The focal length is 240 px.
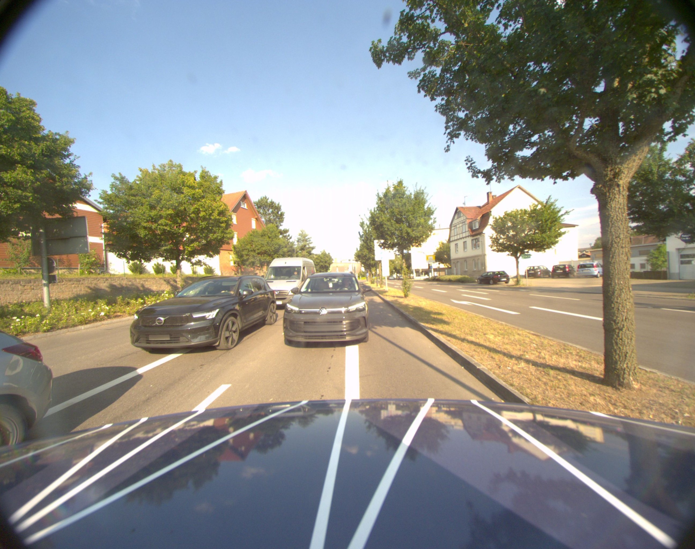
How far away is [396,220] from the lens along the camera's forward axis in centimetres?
1335

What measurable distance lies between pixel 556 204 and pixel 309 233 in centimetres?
4160

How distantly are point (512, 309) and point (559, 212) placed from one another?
49.5 ft

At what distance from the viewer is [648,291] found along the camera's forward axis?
550 inches

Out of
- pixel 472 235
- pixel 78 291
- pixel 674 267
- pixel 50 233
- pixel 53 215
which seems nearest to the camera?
pixel 53 215

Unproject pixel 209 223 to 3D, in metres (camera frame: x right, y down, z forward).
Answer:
(-8.49, -3.27, 14.85)

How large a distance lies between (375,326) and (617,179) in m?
6.14

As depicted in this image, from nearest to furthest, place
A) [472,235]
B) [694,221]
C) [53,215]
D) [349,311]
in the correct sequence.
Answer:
[349,311] < [53,215] < [694,221] < [472,235]

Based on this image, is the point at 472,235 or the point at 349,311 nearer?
the point at 349,311

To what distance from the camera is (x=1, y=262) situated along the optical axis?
50.8ft

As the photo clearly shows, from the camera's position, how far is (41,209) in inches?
299

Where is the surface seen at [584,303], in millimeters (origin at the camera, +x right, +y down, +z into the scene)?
(10694, 1206, 11071)

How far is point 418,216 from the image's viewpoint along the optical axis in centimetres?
1153

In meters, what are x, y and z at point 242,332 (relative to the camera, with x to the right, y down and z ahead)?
(-2.57, 1.34, 5.89)

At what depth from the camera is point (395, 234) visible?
458 inches

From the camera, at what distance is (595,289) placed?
16.6 metres

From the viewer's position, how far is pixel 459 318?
7.83m

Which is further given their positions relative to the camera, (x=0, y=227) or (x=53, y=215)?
(x=53, y=215)

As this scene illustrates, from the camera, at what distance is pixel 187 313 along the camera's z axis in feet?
15.6

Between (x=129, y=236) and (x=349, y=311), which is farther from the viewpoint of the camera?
(x=129, y=236)

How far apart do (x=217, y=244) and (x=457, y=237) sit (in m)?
36.5

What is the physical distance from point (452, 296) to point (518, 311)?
635cm

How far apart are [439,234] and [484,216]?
3996 cm
